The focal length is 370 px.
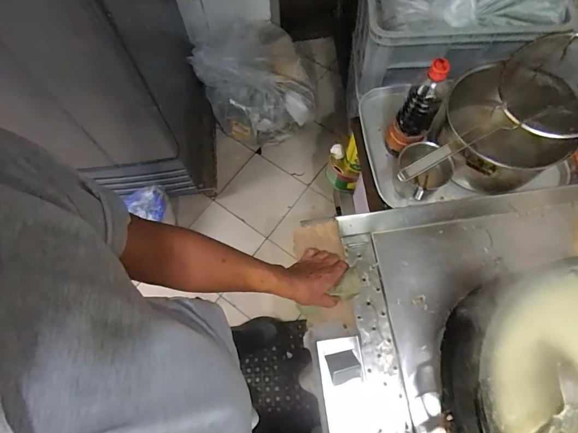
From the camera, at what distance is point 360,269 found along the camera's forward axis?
793 millimetres

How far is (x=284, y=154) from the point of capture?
66.32 inches

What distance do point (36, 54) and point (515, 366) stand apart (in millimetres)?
1165

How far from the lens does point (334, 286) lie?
68.2cm

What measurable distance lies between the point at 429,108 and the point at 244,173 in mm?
1033

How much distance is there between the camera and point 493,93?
846 millimetres

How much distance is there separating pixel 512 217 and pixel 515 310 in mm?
286

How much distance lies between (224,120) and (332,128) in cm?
52.2

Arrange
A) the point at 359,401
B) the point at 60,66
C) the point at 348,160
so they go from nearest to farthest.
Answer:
the point at 359,401 < the point at 60,66 < the point at 348,160

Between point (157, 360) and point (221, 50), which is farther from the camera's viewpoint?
point (221, 50)

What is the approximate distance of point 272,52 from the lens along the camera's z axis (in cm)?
143.6

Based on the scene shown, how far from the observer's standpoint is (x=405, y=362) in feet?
2.377

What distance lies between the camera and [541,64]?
784mm

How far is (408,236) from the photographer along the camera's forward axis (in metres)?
0.816

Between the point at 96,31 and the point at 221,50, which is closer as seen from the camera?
the point at 96,31

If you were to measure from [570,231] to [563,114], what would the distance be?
0.247 meters

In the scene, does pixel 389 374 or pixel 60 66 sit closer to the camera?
pixel 389 374

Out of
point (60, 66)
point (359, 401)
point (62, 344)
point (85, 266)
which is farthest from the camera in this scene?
point (60, 66)

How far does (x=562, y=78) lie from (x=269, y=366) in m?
1.212

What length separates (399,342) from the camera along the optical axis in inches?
29.05

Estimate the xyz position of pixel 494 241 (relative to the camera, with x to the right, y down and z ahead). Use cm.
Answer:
(43.9, 5.3, 79.4)

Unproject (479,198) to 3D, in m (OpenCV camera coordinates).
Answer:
(0.416, -0.039, 0.807)

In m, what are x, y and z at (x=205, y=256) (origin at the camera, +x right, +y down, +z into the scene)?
(-0.117, 0.055, 0.516)
